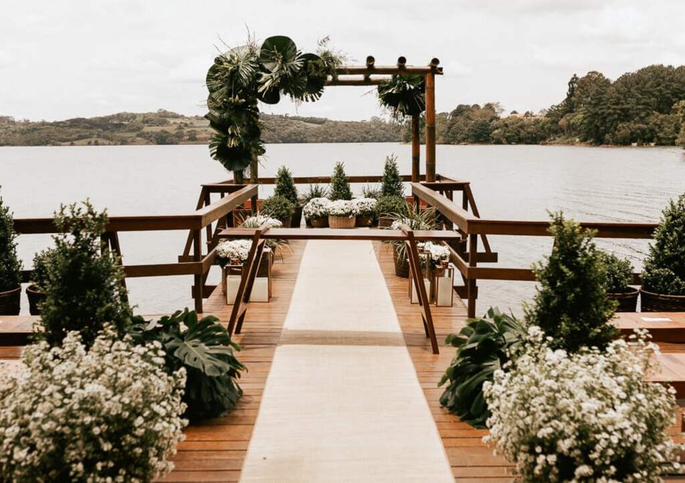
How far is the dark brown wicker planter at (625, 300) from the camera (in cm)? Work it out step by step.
Edges: (608, 295), (639, 295)
True size ≈ 27.0 cm
Apparent size = 639 − 608 = 31 px
Focal length ≈ 690 px
Depth = focal length × true size ÷ apparent size = 690 × 27.0 ÷ 31 = 601.0 cm
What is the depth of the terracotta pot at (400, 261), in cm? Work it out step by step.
Edges: (398, 244), (403, 278)
True size ≈ 39.5 cm
Apparent size = √((403 − 398)² + (278 − 244)²) = 34 px
Depth = focal length × true size ÷ apparent size = 690 × 39.5 ÷ 34 = 801.6 cm
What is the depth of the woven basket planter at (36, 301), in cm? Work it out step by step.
Edges: (33, 284), (38, 315)
True size ≈ 29.2 cm
Apparent size = √((38 − 33)² + (315 − 284)²) = 31 px
Depth = focal length × true size ÷ apparent size = 690 × 29.2 ÷ 31 = 649.9 cm
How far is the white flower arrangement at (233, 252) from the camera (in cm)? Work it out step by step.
Edges: (214, 251), (249, 251)
True size ≈ 34.3 cm
Apparent size = 249 − 214 = 35 px
Depth = focal length × true size ÷ apparent size = 690 × 34.3 ÷ 35 = 676.2 cm
